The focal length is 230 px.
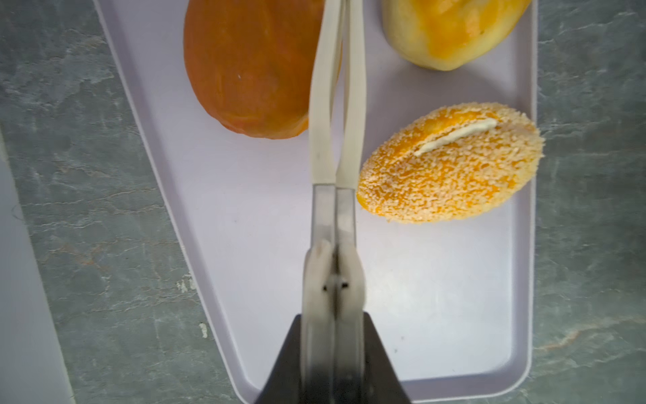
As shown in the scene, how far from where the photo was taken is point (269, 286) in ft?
0.673

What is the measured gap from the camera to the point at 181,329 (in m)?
0.229

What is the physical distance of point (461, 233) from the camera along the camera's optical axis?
7.09 inches

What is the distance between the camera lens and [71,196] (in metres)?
0.201

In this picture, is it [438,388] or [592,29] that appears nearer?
[592,29]

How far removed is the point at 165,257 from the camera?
0.688 feet

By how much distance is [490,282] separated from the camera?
188mm

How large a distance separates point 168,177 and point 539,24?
0.927ft

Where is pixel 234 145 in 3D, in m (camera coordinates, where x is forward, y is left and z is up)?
(0.177, 0.072, 0.039)

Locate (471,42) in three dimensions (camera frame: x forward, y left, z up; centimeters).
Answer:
(11.7, -7.5, 7.5)

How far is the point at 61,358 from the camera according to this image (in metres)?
0.250

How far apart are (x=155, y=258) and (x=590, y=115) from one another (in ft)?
1.188

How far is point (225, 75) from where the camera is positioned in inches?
4.84

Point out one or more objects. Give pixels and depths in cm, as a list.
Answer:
- smooth brown loaf [251,65]: 12.0 cm

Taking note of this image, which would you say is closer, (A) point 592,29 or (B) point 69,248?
(A) point 592,29

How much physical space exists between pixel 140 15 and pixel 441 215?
237mm

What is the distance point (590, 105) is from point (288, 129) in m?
0.206

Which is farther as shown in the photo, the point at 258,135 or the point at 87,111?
the point at 87,111
